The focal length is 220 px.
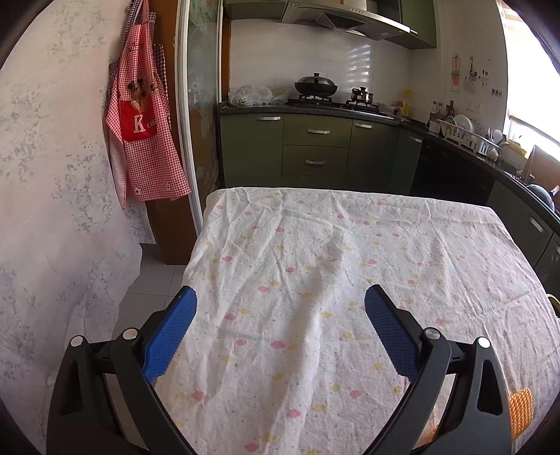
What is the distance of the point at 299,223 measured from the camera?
0.28m

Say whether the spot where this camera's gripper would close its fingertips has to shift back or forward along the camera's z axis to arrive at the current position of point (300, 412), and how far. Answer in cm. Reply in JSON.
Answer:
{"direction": "back", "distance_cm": 2.3}

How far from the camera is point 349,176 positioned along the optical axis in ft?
4.88

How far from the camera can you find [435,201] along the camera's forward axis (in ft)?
1.05

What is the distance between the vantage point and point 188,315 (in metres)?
0.10

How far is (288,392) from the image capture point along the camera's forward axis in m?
0.12

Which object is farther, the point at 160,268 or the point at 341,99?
the point at 341,99

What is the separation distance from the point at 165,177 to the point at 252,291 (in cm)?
71.9

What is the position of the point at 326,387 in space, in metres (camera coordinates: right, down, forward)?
(0.035, 0.115, 0.124)

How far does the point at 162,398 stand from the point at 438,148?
1.45 m

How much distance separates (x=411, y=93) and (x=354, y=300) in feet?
7.37

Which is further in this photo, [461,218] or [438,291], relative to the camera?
[461,218]

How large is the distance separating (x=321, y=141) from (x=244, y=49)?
1.07m

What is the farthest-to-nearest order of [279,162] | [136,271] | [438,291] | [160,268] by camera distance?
[279,162]
[160,268]
[136,271]
[438,291]

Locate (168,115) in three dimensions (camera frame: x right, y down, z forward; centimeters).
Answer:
(-39.6, -41.9, 62.8)

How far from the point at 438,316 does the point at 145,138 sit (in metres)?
0.92

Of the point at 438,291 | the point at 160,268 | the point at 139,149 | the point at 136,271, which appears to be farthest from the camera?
the point at 160,268

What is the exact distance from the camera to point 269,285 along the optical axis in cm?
20.6

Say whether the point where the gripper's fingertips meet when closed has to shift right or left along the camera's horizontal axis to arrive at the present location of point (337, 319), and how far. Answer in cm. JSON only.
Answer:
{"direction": "right", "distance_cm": 5.3}

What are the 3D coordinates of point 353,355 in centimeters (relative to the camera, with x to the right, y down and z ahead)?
(6.1, 10.0, 14.6)

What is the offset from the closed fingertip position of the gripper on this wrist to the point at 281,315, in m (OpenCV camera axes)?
(0.003, 0.039, 0.048)

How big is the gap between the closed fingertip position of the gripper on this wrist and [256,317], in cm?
6.3

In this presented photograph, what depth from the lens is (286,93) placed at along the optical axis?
146.6 cm

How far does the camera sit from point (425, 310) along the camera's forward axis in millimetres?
173

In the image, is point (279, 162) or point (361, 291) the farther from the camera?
point (279, 162)

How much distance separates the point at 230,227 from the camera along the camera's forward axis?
265mm

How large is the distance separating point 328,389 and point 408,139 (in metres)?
1.57
